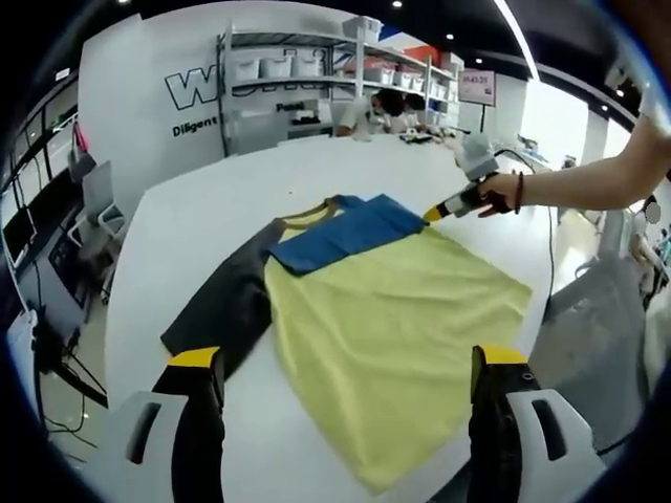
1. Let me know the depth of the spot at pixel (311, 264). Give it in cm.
About 32.4 cm.
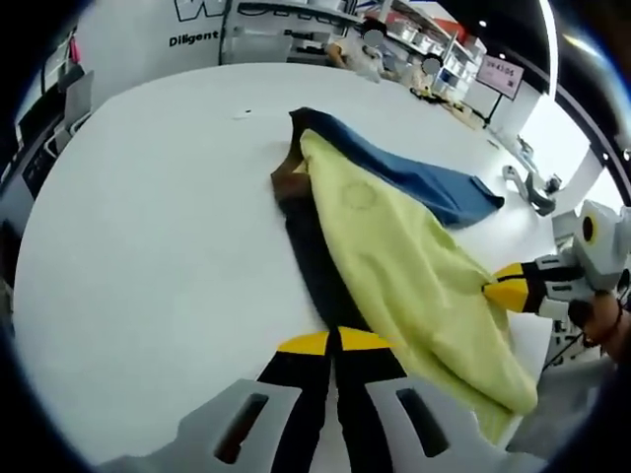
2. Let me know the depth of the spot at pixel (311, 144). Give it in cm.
About 20.2 cm.
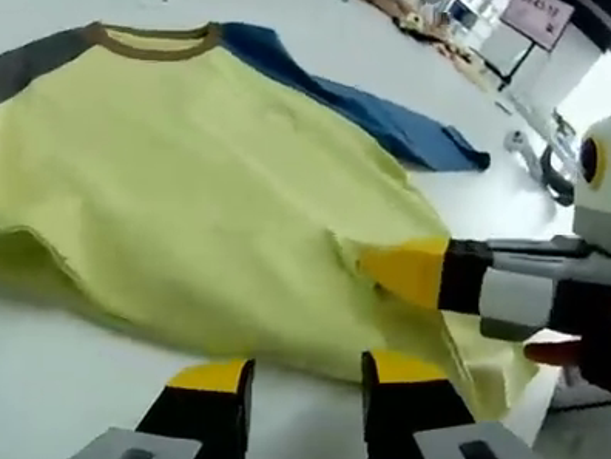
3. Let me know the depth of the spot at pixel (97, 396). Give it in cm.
About 9.3 cm.
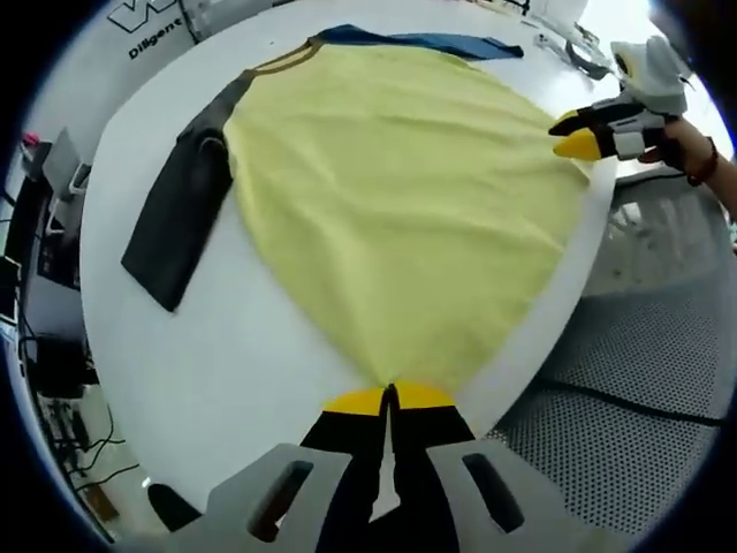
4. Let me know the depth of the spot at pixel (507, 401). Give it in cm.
About 13.1 cm.
